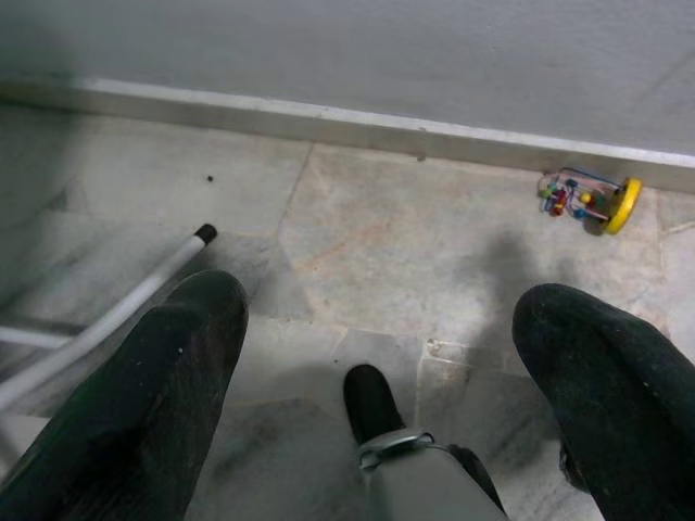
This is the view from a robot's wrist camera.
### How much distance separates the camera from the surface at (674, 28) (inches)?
15.9 in

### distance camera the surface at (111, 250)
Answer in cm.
71.6 cm

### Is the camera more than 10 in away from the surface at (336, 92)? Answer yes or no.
Yes

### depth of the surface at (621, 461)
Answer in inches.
2.7 in

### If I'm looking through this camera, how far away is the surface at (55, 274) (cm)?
72.3 cm

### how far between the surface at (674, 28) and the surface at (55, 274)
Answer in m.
0.882 m

